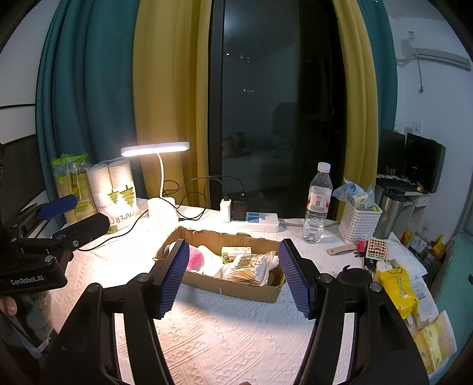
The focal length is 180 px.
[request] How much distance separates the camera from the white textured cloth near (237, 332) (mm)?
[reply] 254
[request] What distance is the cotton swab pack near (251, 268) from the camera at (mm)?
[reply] 304
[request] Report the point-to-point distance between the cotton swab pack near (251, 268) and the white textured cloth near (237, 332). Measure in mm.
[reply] 124
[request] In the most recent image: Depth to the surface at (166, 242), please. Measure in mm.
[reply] 386
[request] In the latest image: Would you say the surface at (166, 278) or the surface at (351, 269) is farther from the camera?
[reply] surface at (351, 269)
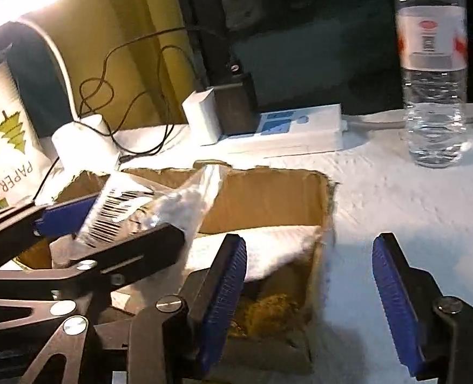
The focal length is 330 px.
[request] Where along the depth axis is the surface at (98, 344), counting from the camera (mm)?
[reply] 78
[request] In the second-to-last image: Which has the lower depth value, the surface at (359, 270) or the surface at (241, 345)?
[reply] surface at (241, 345)
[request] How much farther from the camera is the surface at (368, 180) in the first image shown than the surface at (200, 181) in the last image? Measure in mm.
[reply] 723
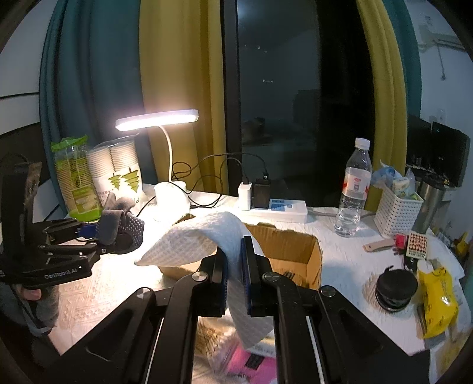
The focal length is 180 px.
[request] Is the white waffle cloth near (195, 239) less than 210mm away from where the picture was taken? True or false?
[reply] True
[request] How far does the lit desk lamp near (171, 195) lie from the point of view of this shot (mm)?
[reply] 474
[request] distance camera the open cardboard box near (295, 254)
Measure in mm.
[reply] 312
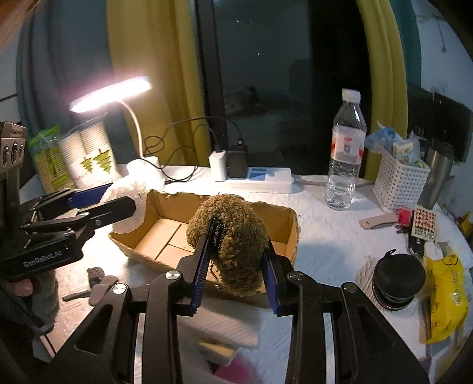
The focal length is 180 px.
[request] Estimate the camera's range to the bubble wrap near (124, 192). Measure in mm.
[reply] 154
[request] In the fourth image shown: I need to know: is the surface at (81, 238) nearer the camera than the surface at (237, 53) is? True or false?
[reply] True
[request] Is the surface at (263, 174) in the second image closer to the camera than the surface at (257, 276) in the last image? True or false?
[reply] False
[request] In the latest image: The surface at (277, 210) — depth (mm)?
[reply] 250
